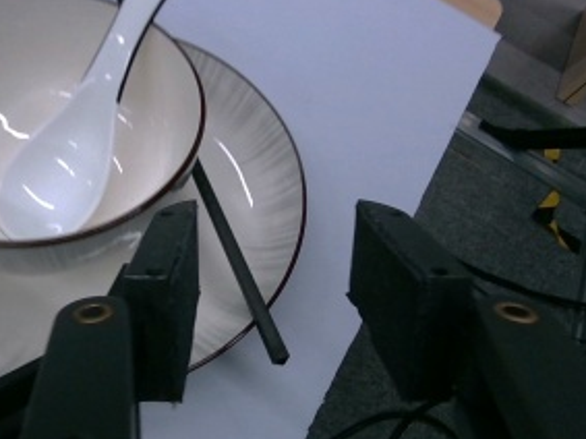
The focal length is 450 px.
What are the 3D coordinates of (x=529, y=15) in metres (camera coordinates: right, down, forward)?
(0.776, -0.678, 1.571)

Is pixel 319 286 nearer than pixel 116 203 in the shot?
No

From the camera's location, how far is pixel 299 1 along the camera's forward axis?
316mm

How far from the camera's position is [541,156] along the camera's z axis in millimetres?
1271

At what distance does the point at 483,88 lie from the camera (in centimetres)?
132.8

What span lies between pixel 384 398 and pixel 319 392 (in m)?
0.79

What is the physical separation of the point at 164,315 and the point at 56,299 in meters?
0.13

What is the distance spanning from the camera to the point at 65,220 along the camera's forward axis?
169mm

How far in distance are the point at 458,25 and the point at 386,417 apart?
0.74m

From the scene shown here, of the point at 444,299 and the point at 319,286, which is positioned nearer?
the point at 444,299

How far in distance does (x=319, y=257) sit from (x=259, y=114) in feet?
0.25

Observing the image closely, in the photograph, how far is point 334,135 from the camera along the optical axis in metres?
0.27

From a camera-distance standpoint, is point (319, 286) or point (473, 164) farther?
point (473, 164)

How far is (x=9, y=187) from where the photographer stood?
0.551 feet

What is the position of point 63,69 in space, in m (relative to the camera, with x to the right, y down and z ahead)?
(-0.096, -0.063, 0.177)

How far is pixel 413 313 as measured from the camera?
3.03 inches

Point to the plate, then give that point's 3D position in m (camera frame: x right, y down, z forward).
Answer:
[247,179], at (-0.023, -0.020, 0.222)

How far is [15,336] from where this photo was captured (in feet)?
0.52
